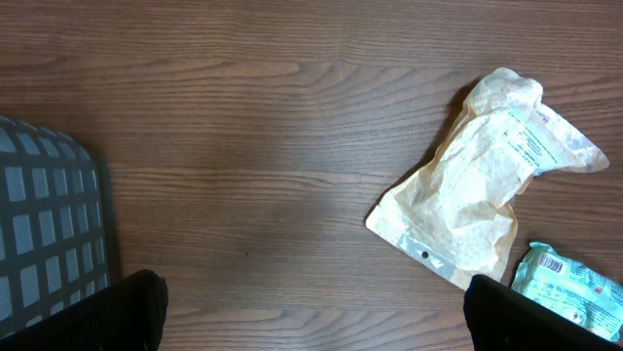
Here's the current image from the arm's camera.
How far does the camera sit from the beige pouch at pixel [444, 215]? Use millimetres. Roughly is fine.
331mm
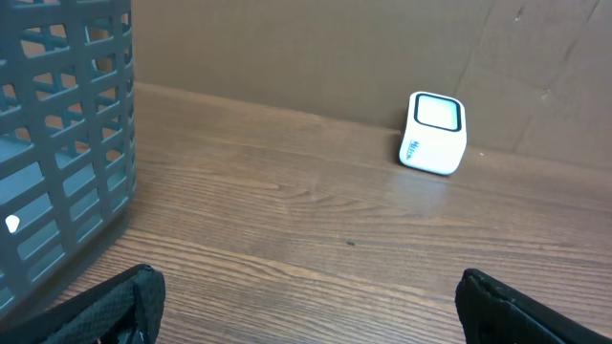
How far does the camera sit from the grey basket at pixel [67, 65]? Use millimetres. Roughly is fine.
174mm
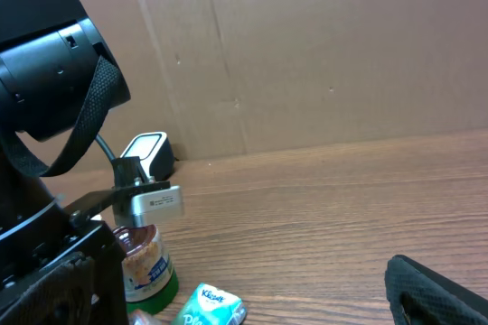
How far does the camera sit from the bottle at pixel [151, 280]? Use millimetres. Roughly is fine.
304mm
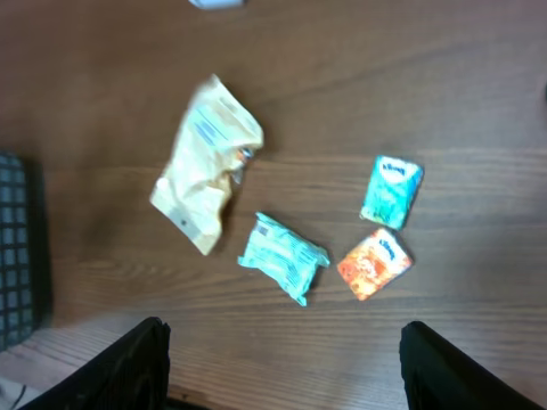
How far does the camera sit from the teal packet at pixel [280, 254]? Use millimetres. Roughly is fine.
472mm
